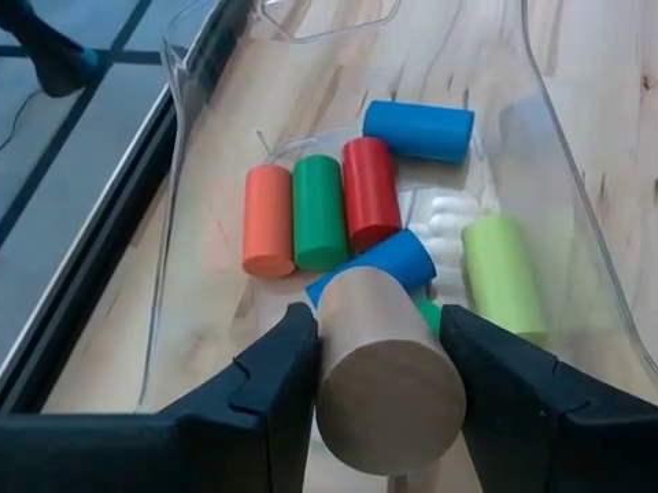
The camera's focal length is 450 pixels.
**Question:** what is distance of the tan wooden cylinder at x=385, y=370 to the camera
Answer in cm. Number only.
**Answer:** 8.4

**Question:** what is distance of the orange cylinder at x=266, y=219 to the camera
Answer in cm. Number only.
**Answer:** 24.9

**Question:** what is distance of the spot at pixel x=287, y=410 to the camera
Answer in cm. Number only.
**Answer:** 6.9

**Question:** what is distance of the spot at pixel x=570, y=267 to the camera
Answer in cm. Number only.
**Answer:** 23.2

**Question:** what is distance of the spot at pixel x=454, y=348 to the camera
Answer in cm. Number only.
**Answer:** 9.3

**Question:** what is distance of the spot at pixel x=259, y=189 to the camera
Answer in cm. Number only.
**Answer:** 26.0

